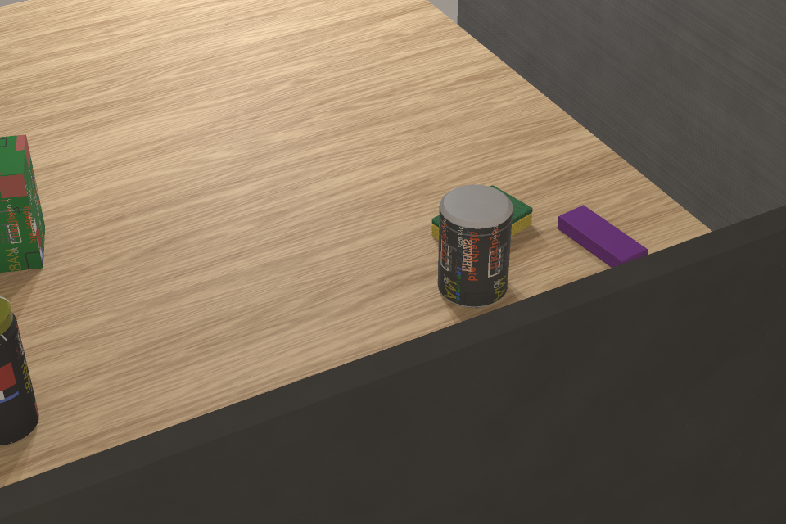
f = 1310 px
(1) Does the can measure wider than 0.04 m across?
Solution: Yes.
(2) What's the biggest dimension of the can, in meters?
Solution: 0.13 m.
